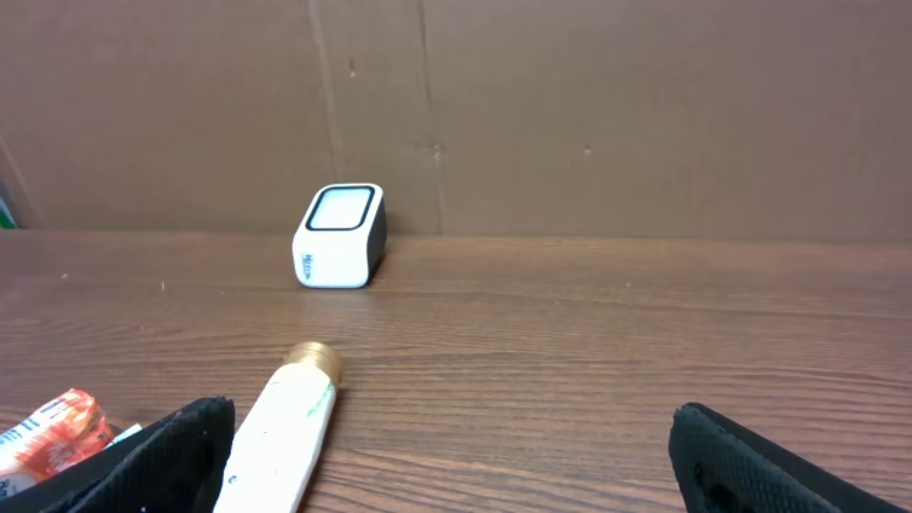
Relative to the gripper, the white tube seen at (282, 428) is on the left.
The up/down move of the end effector in its own frame that lines it up with the white tube seen at (282, 428) is 156 mm down.
Moving straight along its axis, the tool tip reaches the level of the white tube seen at (282, 428) after 153 mm.
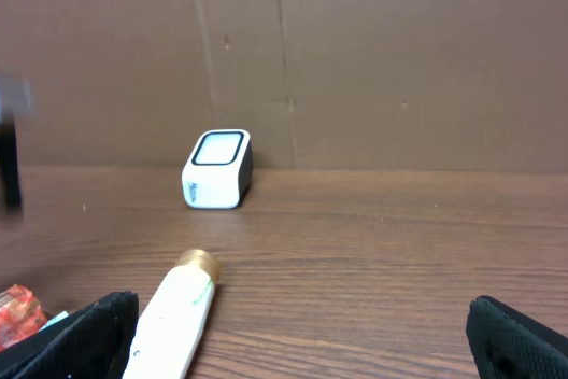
Relative to the gripper, the white barcode scanner seen at (217, 169) is on the left.
The up/down move of the end effector in its own frame that lines it up with the white tube seen at (172, 319) is 156 mm down.
Moving straight along its axis, the tool tip reaches the level of the white tube seen at (172, 319) after 148 mm.
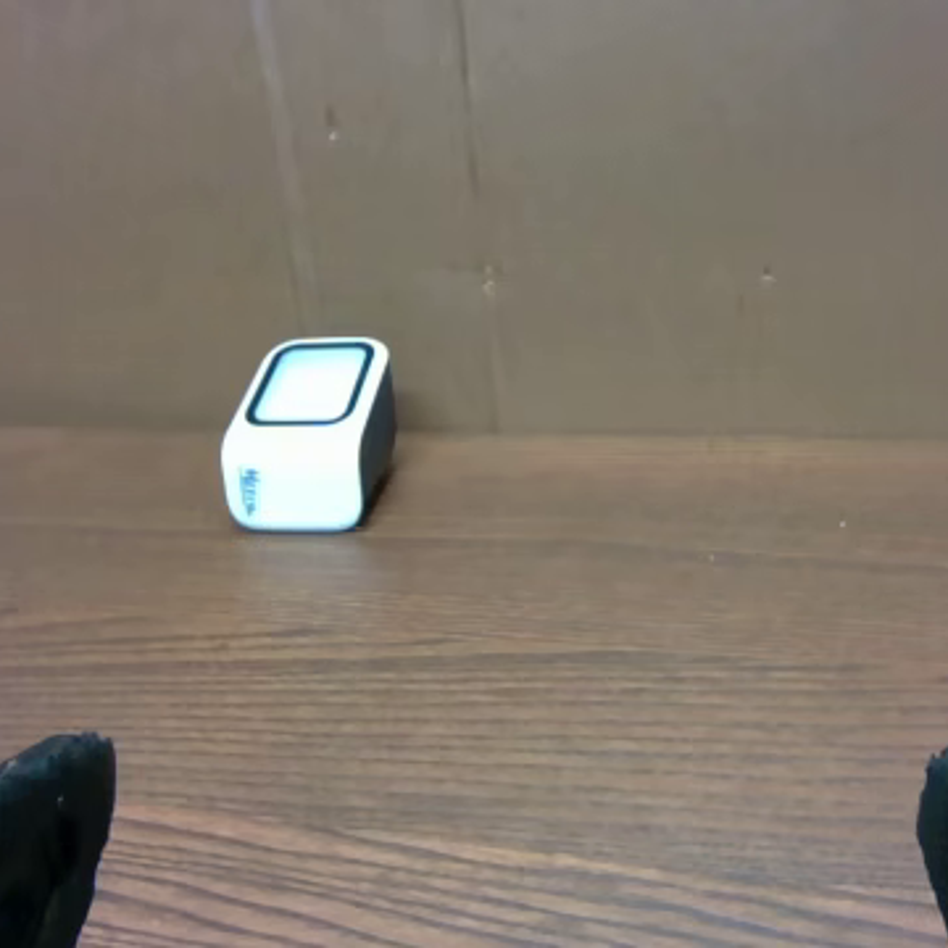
Relative to the gripper, the white barcode scanner seen at (309, 435) is on the left.
Moving straight along its axis, the tool tip reaches the level of the white barcode scanner seen at (309, 435) after 412 mm.
